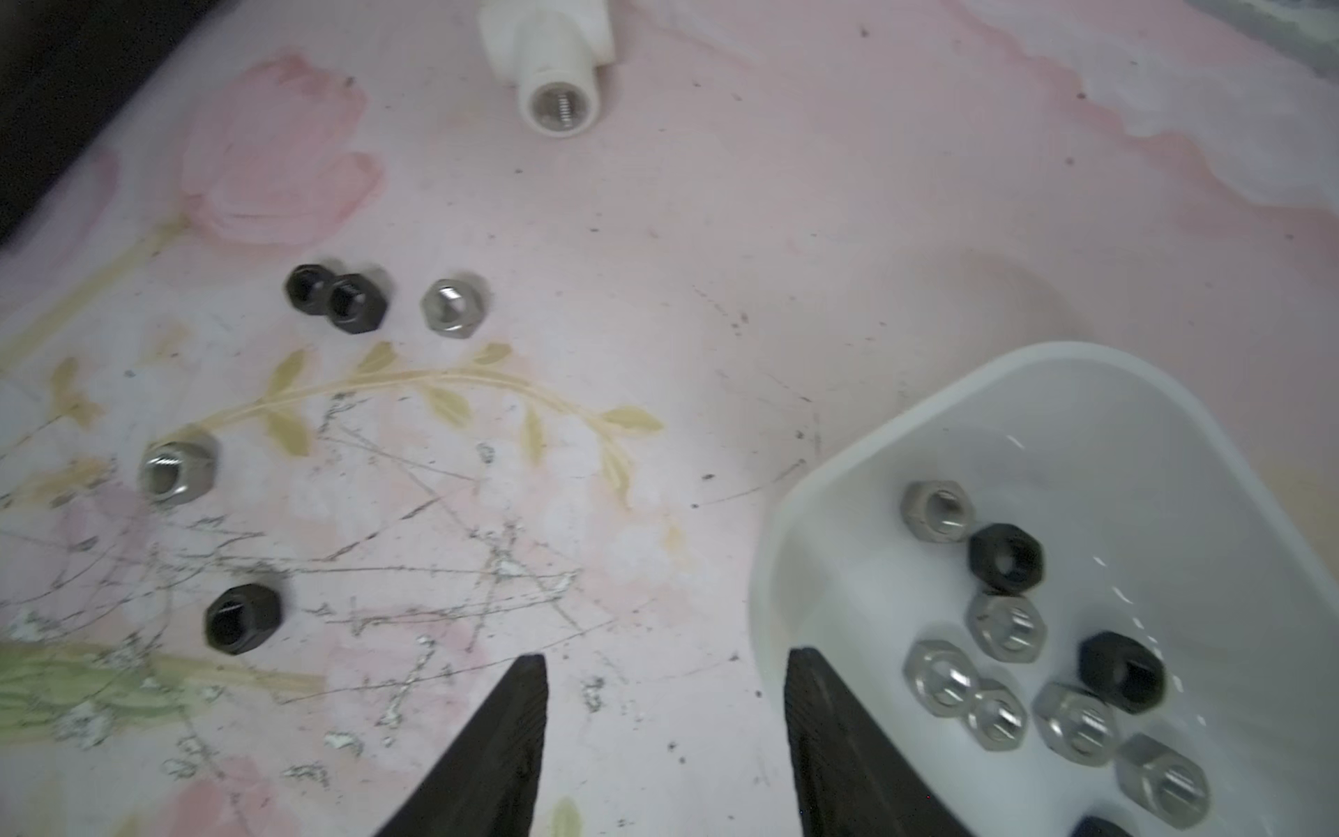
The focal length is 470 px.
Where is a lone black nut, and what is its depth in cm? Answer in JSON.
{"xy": [242, 619], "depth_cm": 20.7}
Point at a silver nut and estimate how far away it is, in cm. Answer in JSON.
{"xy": [451, 308], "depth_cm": 23.3}
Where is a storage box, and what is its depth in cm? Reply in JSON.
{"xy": [772, 580], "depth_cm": 21.0}
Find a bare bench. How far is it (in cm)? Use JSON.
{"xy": [723, 217], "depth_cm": 24.2}
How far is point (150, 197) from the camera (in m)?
0.254
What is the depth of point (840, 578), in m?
0.209
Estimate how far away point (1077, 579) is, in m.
0.204
